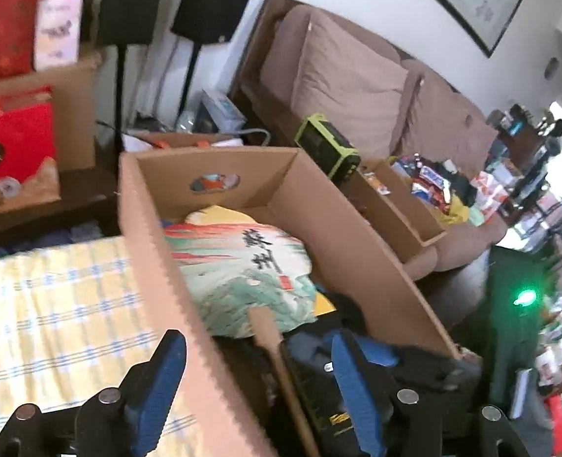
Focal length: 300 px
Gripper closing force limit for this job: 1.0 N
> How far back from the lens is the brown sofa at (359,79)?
~92.0 cm
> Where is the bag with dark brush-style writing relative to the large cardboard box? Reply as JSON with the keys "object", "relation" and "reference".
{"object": "bag with dark brush-style writing", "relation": "in", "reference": "large cardboard box"}
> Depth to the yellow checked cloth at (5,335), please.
~19.4 cm
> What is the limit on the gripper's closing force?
1.0 N
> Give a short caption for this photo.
A gripper reaching over an open box in a cluttered room
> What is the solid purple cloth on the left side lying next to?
The cloth is pale yellow and checked, not solid purple; it's next to the large cardboard box.
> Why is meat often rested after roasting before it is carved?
So it keeps more of its juices
